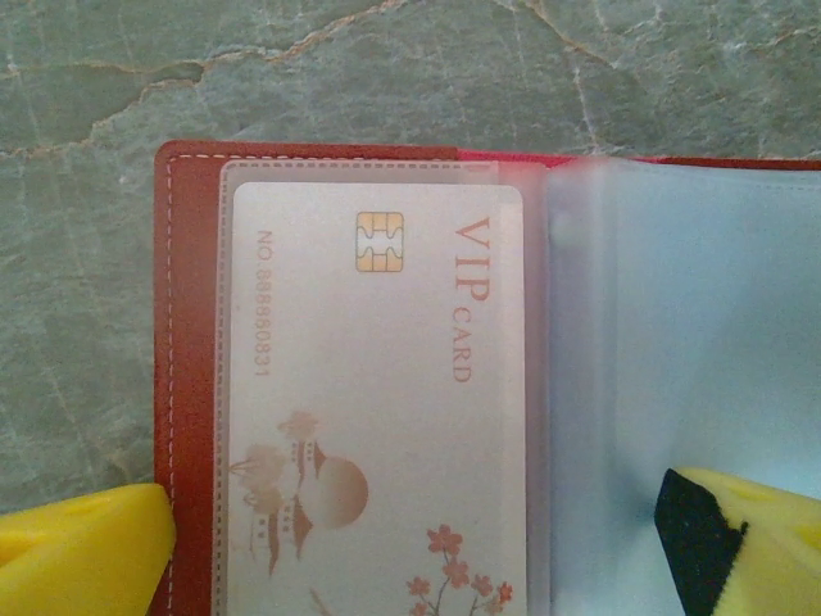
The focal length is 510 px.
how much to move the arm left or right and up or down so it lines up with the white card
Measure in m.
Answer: Left by 0.007 m, up by 0.020 m
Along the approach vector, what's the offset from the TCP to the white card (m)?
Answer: Around 0.012 m
